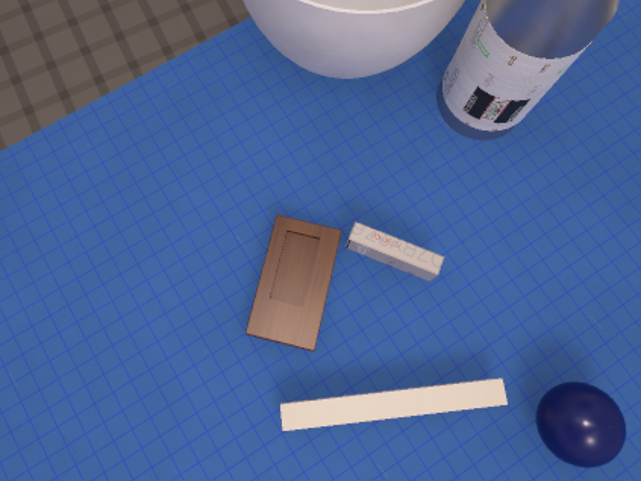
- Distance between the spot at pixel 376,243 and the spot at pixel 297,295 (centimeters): 5.5
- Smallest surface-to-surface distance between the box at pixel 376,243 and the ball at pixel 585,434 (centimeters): 8.4
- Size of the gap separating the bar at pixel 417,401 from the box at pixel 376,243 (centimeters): 5.9
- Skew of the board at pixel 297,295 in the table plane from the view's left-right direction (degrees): 77
